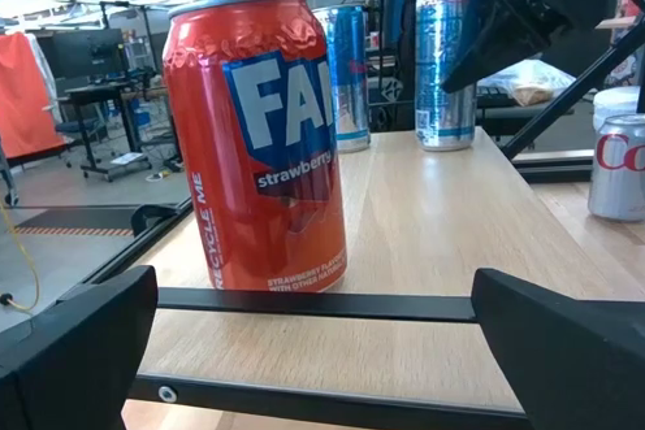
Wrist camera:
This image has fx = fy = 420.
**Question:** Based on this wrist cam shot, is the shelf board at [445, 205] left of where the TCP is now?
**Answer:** no

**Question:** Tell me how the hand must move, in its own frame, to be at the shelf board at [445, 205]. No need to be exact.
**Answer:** 0.10 m right, then 0.03 m down, then 0.16 m forward

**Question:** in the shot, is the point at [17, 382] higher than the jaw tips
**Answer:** no

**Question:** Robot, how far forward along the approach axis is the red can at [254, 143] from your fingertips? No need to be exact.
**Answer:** around 0.06 m

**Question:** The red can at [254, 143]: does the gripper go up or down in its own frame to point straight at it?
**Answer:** up

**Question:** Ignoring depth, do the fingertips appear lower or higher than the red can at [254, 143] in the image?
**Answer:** lower

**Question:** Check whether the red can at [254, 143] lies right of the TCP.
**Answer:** no

